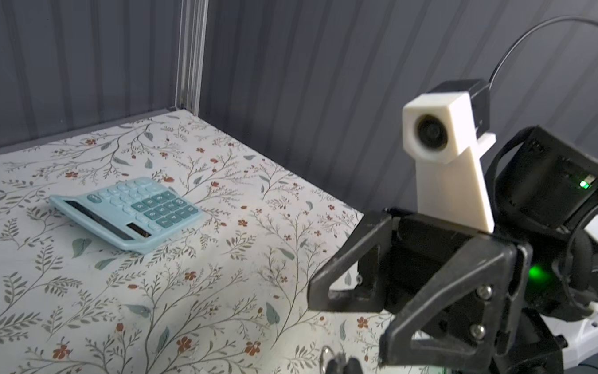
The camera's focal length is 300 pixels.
distance from camera to point (x=371, y=297)? I need it in metres. A rough figure will do. Format: JSON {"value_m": 0.20}
How far away from the viewer does point (x=575, y=116) sit? I need it in metres. A rough figure will do. Format: JSON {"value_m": 0.46}
whether point (x=587, y=170) is farther from the viewer than point (x=103, y=296)
Format: JSON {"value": false}
Depth to point (x=458, y=152), please. I need it in metres. A rough figure will do. Format: JSON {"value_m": 0.15}
What depth would a depth sensor at the camera report for point (x=513, y=244)? I need it in metres. A rough figure will do. Format: JSON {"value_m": 0.15}
How far does point (x=502, y=82) lie from the point of view of this shot? I need it in metres. A rough figure will do. Format: JSON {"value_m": 0.49}
Distance, point (x=513, y=244) to point (x=502, y=82)? I need it in metres. A rough figure will do. Format: JSON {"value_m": 0.46}
